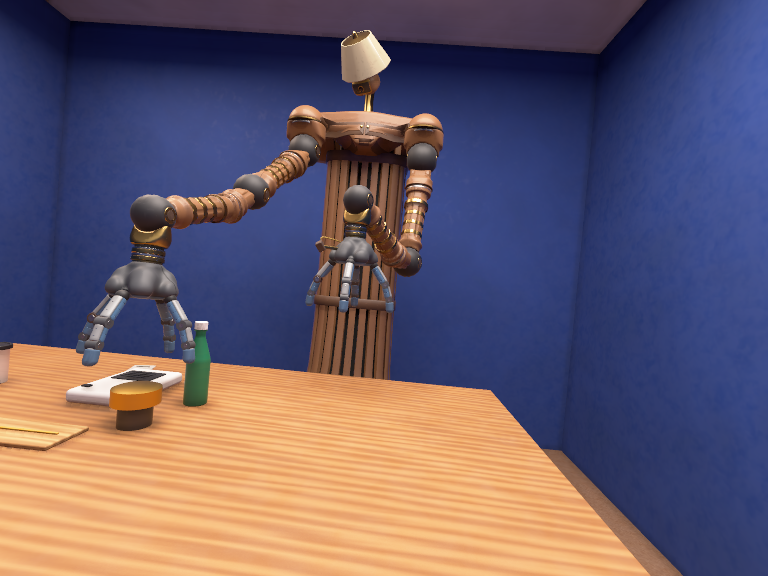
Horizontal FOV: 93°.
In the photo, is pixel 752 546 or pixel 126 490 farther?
pixel 752 546

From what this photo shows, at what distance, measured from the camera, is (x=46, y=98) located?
97.42 inches

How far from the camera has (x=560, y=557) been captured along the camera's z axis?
1.390ft

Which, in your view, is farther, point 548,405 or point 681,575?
point 548,405

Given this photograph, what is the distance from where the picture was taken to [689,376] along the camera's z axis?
1481mm

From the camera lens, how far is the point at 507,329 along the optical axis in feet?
8.199

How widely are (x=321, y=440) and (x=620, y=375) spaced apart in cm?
186.2

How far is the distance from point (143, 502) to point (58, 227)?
10.009 ft

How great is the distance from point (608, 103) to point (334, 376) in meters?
2.415

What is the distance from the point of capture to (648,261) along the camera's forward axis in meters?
1.787

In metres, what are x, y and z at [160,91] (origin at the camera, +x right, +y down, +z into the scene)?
(-1.579, -1.388, 2.575)

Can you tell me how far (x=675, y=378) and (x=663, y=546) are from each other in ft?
2.321

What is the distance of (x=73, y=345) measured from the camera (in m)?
2.622

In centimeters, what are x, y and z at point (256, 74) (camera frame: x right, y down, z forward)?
(-89.1, -149.2, 254.7)

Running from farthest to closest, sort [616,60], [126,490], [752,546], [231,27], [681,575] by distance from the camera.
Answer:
[231,27], [616,60], [681,575], [752,546], [126,490]

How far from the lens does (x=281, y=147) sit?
2.546 m

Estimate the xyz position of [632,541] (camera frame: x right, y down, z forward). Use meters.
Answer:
(1.095, 1.117, 1.606)

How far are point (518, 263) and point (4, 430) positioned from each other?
2.475 meters

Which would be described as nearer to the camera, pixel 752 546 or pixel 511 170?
pixel 752 546

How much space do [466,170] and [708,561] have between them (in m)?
2.234

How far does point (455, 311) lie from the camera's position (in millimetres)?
2512

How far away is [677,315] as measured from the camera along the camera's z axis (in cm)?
157.3

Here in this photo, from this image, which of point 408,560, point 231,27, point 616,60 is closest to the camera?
point 408,560
